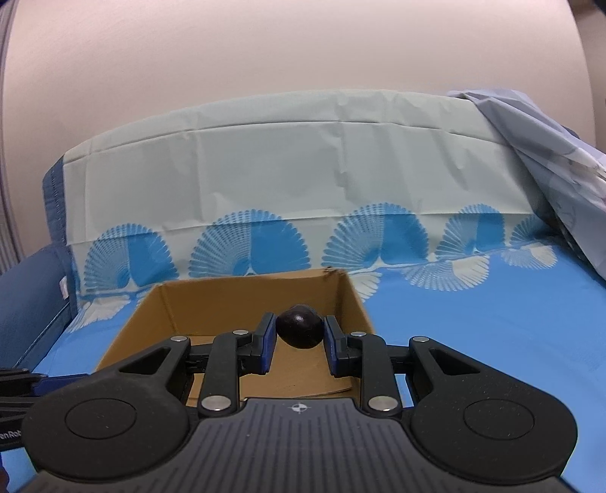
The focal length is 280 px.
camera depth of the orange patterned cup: not found
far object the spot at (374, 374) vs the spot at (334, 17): the spot at (334, 17)
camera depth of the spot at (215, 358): 8 centimeters
